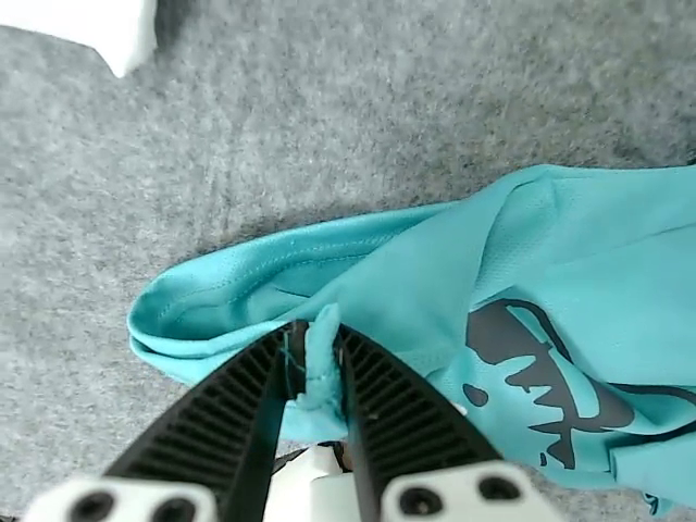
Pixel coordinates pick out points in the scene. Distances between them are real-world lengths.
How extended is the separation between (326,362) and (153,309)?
0.08 meters

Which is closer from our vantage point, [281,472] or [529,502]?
[529,502]

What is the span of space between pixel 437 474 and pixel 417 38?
0.12 meters

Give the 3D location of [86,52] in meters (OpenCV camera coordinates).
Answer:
(-0.076, -0.063, 0.152)

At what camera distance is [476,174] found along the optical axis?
168 millimetres

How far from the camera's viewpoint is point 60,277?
0.619ft

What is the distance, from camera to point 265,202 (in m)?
0.17

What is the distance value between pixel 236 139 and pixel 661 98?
0.448 ft

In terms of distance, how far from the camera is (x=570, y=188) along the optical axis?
0.517 ft

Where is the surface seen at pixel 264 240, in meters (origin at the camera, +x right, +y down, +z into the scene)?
(-0.024, -0.005, 0.168)

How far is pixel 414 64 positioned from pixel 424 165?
3.2 centimetres

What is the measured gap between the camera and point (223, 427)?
0.09m

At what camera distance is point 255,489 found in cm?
9.2

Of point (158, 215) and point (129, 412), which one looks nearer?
point (158, 215)

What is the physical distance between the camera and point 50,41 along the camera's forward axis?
151mm

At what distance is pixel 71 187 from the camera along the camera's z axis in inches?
6.78

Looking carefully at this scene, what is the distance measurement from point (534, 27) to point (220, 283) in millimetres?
127

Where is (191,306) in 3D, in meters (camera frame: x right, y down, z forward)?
(-0.049, 0.017, 0.172)

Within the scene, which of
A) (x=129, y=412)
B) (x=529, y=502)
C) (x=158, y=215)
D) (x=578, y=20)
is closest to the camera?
(x=529, y=502)

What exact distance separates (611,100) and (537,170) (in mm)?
31

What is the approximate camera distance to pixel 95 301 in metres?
0.19

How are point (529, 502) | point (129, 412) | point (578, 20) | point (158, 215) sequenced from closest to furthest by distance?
1. point (529, 502)
2. point (578, 20)
3. point (158, 215)
4. point (129, 412)

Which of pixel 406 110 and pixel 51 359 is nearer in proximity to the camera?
pixel 406 110
